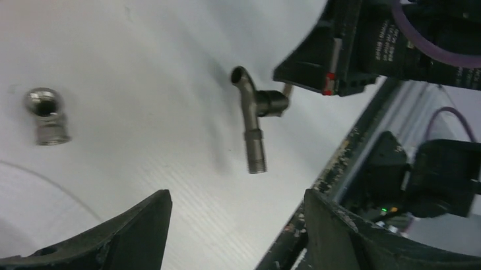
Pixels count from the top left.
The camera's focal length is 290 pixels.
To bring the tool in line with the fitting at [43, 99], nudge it left.
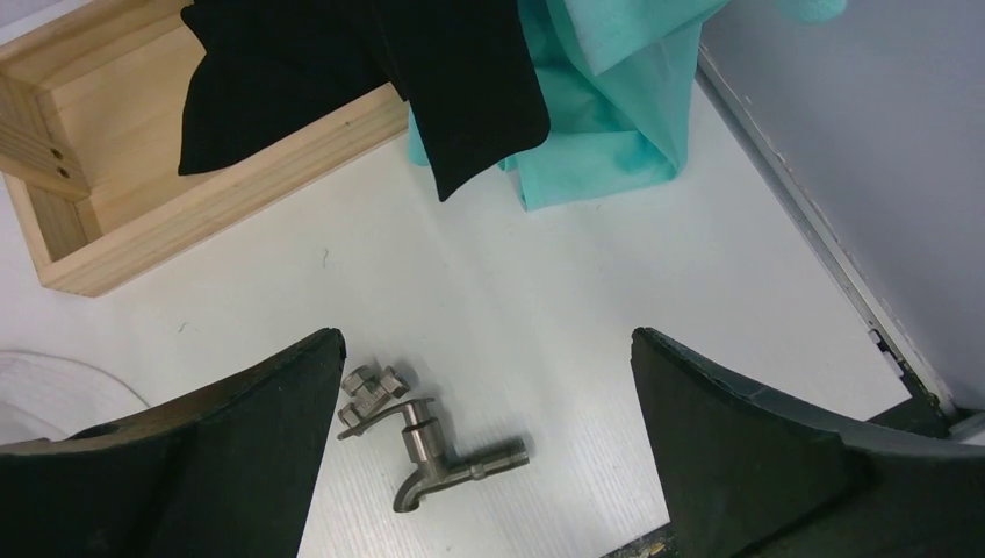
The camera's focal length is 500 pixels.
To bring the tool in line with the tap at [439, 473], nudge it left.
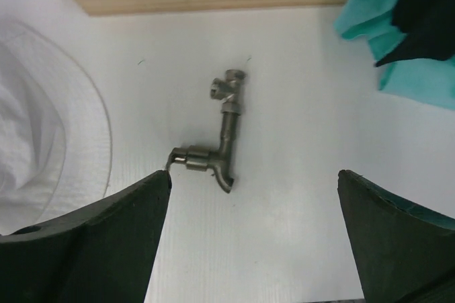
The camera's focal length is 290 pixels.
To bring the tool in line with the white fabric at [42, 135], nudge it left.
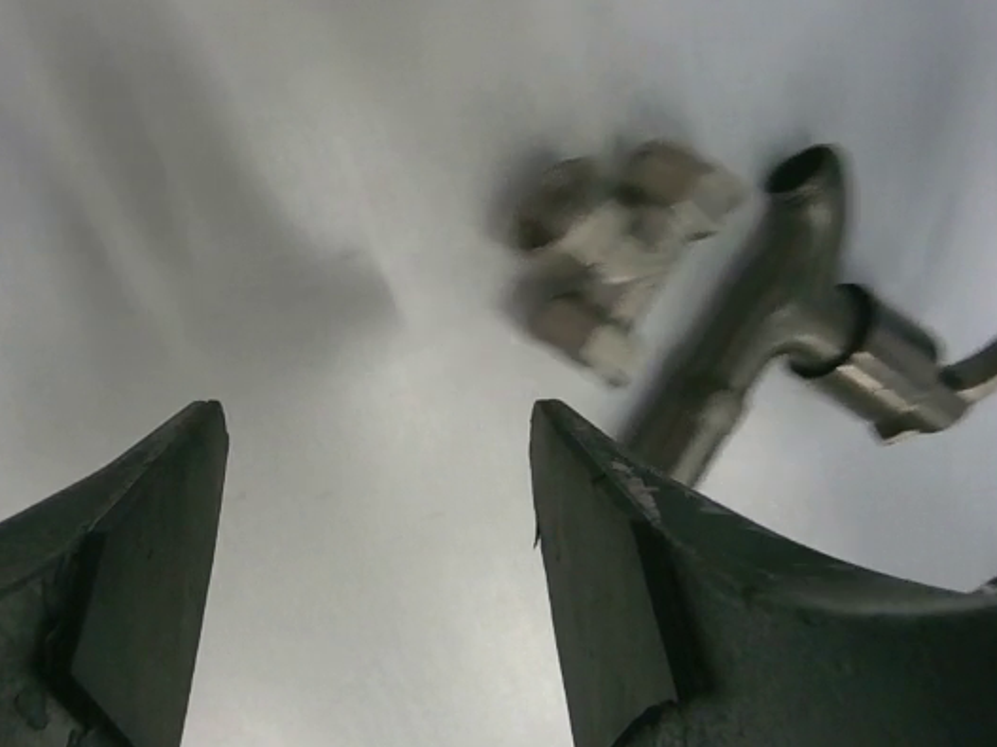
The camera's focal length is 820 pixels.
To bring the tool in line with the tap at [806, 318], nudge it right.
